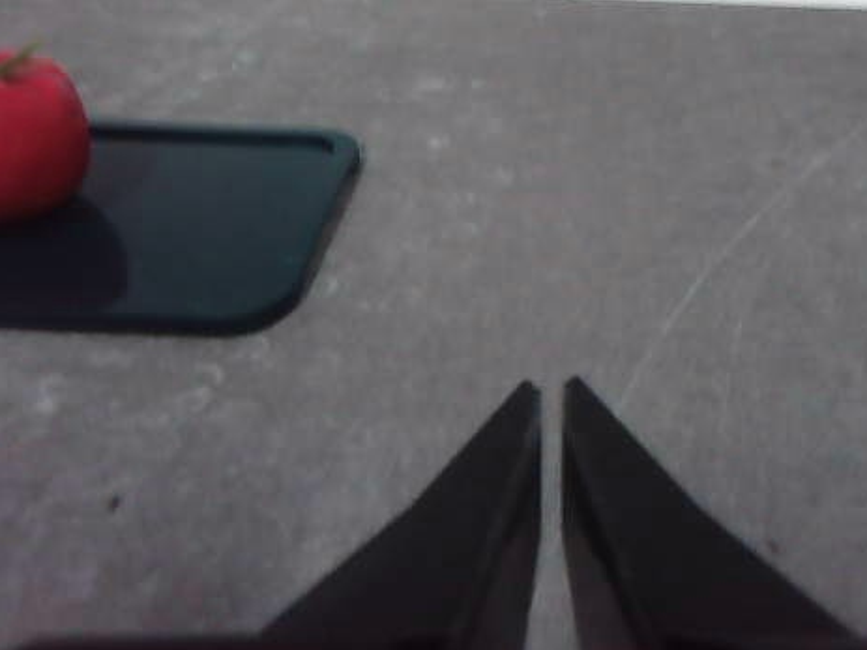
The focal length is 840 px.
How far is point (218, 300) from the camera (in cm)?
32.8
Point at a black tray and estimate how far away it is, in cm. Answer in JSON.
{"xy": [197, 236], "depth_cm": 36.7}
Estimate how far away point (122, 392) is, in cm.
29.2
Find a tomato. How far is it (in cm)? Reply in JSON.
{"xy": [6, 133], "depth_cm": 34.1}
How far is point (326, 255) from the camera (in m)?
0.365
